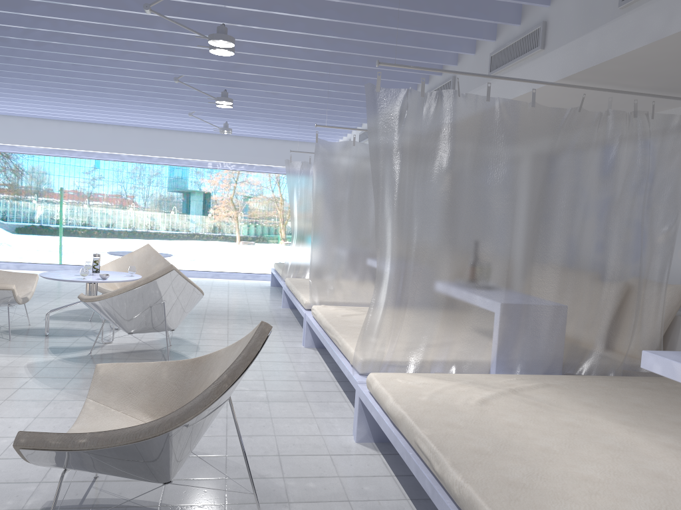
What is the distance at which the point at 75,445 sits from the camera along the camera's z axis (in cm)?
173

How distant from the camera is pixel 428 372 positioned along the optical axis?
10.3 feet

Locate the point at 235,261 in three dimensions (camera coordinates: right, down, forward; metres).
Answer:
(-2.12, 0.13, 11.84)

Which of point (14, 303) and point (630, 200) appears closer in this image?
point (630, 200)

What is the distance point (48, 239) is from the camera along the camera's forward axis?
11169 millimetres

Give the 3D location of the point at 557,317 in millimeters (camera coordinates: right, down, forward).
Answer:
(1217, 352, 3305)

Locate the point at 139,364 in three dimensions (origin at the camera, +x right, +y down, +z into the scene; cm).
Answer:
(-88, 48, 258)

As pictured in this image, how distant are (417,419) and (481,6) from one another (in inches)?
104

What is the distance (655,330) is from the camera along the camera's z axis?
11.3ft

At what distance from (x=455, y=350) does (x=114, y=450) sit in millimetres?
1977

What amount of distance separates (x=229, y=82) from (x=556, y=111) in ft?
12.6

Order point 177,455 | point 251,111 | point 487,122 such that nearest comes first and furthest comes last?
point 177,455 → point 487,122 → point 251,111

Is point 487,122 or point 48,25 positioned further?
point 48,25

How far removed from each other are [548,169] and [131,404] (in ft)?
8.02

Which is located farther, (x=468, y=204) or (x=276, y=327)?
(x=276, y=327)

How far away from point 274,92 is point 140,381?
4.66 m

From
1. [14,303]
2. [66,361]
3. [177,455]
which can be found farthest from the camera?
[14,303]

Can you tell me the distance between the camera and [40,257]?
1117 centimetres

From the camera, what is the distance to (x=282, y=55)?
4825 mm

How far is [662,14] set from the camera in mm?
2473

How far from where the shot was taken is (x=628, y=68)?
2.92 meters

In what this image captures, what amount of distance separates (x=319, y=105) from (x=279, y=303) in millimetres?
2607

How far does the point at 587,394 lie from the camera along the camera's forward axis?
9.19 ft
